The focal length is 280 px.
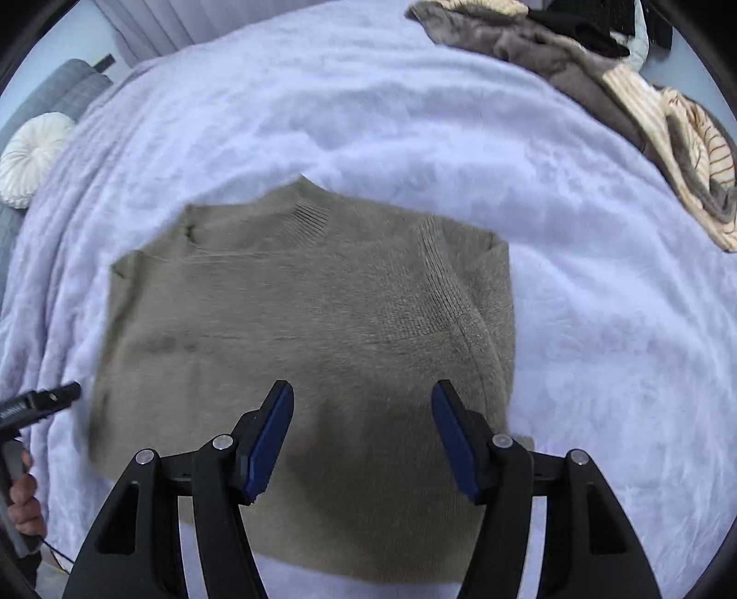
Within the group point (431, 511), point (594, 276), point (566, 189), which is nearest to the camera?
point (431, 511)

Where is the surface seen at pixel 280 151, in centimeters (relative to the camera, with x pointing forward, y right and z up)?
(26.5, -8.8, 17.8)

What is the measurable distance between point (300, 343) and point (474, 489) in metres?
0.160

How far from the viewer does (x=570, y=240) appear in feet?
0.602

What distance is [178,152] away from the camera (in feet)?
1.063

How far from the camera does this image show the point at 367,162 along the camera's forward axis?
0.729ft

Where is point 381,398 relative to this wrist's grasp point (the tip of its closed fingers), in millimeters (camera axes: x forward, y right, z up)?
(54, 13, -20)

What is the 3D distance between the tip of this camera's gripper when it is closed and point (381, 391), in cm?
5.9

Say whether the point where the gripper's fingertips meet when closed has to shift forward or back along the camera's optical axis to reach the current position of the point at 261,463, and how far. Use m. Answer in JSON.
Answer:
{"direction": "back", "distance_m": 0.055}

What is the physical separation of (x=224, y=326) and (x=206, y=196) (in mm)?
146

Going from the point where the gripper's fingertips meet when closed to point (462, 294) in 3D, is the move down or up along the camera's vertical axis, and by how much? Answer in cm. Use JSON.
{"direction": "up", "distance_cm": 5.1}

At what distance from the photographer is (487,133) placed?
237 mm

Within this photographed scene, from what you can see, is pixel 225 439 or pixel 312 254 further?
pixel 312 254

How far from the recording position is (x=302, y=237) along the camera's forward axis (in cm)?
21.7

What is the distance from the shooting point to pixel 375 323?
0.647 feet

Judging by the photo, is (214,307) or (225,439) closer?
(225,439)

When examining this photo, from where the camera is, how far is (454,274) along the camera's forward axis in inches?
7.78

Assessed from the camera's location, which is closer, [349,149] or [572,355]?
[572,355]

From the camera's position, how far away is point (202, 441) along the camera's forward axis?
19.2 cm

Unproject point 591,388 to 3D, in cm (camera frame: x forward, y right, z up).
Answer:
(15.7, 17.7, -5.7)

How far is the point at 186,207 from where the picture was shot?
9.69 inches

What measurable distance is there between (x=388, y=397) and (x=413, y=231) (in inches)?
4.90

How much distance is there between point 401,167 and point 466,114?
0.437 ft

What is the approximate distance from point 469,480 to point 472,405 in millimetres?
111

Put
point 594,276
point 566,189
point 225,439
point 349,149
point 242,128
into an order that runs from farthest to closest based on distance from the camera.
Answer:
point 242,128
point 349,149
point 566,189
point 594,276
point 225,439

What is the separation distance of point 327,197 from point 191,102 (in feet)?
1.637

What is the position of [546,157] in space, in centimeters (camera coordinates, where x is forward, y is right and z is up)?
(21.6, 19.6, 16.5)
